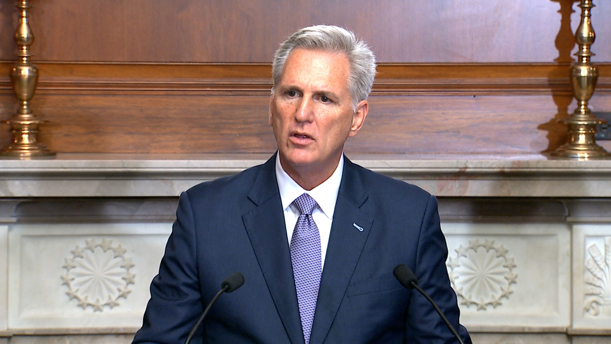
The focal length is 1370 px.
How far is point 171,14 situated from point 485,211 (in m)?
1.61

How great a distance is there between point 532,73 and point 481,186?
894 millimetres

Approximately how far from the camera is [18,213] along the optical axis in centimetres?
559

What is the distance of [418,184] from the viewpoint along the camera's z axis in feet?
17.7

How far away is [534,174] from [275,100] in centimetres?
187

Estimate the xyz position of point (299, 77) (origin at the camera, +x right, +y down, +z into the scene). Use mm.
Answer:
(-15, -251, 3650)

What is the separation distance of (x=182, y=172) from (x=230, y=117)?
2.55ft

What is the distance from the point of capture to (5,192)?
5.31 m

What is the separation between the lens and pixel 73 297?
5676 mm

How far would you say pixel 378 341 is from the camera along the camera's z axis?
369cm

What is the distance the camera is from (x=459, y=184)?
5.39m

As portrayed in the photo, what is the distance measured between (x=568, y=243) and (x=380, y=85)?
3.56 ft

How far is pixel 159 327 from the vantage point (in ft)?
11.3

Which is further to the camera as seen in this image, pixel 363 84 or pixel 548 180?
pixel 548 180

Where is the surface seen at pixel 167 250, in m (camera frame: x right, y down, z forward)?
(-0.38, 0.21, 3.76)

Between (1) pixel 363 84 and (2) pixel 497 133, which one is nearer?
(1) pixel 363 84

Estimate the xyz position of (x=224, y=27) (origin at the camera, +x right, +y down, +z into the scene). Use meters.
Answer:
(-0.36, -0.63, 6.00)

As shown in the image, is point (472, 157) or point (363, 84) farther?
point (472, 157)

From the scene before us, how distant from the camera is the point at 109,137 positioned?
598cm

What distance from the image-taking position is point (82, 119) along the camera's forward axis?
19.6 ft

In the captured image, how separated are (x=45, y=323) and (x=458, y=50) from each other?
214cm
